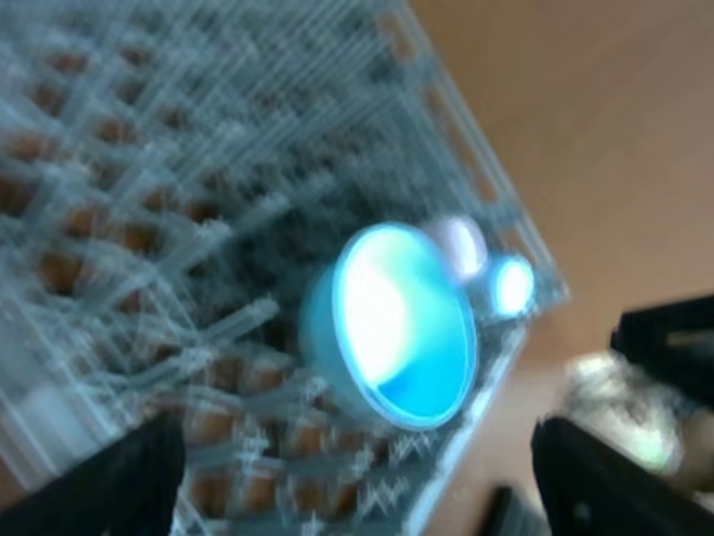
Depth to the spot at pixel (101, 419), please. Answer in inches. About 7.7 in.
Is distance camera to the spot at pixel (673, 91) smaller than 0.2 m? No.
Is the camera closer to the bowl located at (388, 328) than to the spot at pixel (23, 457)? No.
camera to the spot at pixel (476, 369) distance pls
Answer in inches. About 20.7 in.
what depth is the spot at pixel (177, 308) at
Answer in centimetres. About 32.1 cm.
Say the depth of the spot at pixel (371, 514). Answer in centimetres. About 36.5 cm.
